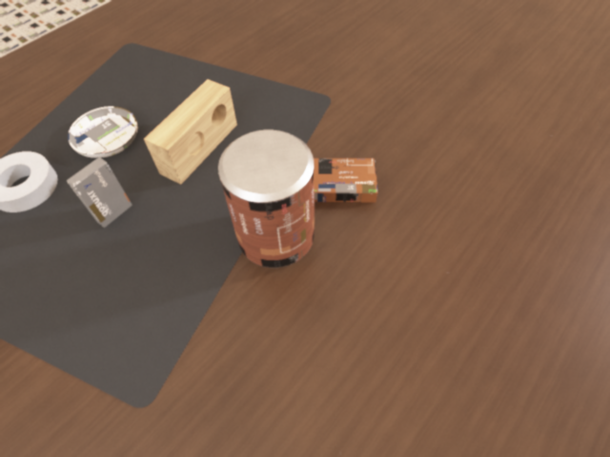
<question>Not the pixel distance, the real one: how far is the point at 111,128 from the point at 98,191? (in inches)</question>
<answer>5.5 in.</answer>
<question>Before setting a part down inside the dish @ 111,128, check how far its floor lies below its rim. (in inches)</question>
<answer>0.4 in.</answer>
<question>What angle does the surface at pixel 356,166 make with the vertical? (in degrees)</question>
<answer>90 degrees.</answer>
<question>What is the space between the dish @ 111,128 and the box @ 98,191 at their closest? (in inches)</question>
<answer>2.5 in.</answer>
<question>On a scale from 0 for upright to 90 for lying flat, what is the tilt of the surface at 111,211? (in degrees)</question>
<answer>0 degrees.</answer>
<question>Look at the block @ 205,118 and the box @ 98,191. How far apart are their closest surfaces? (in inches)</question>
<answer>1.8 in.</answer>
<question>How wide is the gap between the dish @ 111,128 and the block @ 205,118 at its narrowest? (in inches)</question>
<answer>2.1 in.</answer>
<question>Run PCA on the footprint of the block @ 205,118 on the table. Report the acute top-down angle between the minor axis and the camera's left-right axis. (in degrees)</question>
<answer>32 degrees.</answer>
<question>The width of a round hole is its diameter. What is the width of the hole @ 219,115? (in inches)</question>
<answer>1.0 in.</answer>
